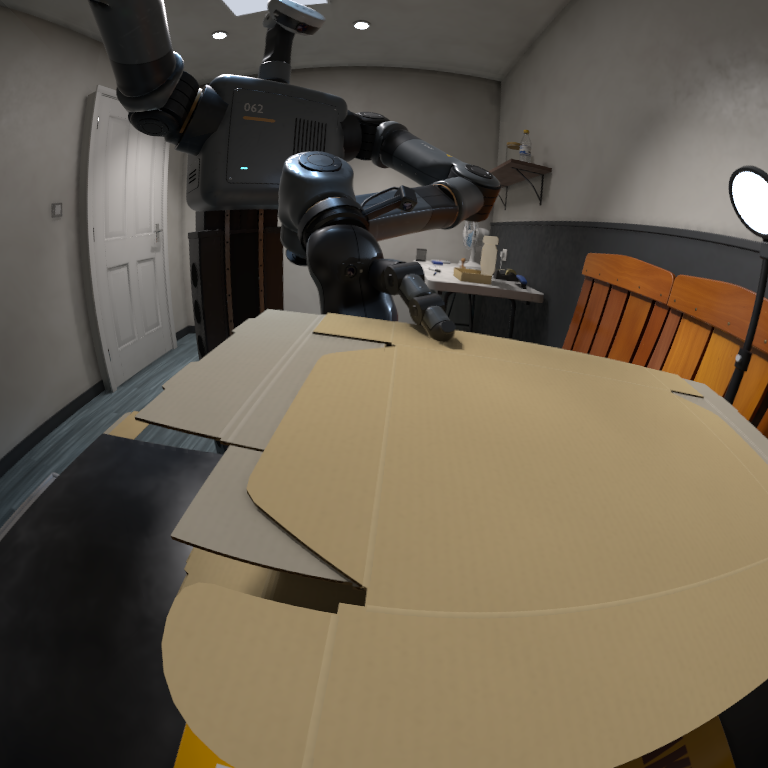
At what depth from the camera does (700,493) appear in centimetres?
10.1

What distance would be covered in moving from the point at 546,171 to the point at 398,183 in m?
1.328

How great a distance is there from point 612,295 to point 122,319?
2.759 meters

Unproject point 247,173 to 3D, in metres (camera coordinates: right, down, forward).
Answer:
(-0.223, -0.345, 0.464)

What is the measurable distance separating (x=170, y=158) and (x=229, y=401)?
129.38 inches

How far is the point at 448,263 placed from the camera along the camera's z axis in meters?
2.546

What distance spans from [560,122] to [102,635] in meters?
2.153

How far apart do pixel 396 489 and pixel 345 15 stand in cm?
257.1

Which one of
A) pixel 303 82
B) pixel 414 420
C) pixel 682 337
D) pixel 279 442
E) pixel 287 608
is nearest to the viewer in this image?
pixel 287 608

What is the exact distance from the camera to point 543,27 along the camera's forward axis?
1094mm

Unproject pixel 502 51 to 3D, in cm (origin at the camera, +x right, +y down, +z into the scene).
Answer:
(82.4, -231.2, 150.7)

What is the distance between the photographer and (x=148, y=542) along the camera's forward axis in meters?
0.175

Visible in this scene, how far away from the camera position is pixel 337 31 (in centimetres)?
143.5

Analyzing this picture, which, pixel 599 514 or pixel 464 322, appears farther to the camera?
pixel 464 322

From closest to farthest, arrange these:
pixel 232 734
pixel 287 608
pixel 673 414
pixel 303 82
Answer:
pixel 232 734, pixel 287 608, pixel 673 414, pixel 303 82

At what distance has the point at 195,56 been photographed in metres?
1.465

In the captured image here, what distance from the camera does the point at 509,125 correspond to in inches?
77.59

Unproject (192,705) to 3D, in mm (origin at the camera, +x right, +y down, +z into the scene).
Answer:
(-35, 58, 36)

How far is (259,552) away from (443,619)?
0.047m

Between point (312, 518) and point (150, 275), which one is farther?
point (150, 275)

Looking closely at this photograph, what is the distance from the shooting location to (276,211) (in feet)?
2.333

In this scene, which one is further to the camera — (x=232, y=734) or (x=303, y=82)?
(x=303, y=82)

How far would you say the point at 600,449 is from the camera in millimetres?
128
